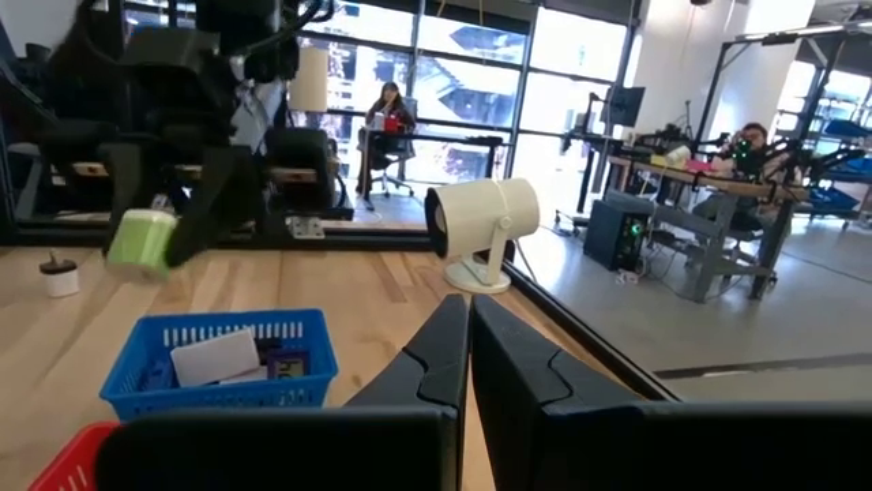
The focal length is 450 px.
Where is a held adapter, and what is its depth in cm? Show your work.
Position in the image: (141, 236)
Opposite edges: (137, 264), (149, 208)
Apparent span = sqrt((149 - 137)**2 + (264 - 208)**2) = 57 px
Actual span ~ 3.3 cm
Depth = focal length * actual span / apparent span = 450 * 3.3 / 57 = 26.1 cm
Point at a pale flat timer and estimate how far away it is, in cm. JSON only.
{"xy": [217, 356], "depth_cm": 36.7}
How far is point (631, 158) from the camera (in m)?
3.528
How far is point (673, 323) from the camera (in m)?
2.609
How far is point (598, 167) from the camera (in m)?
3.792
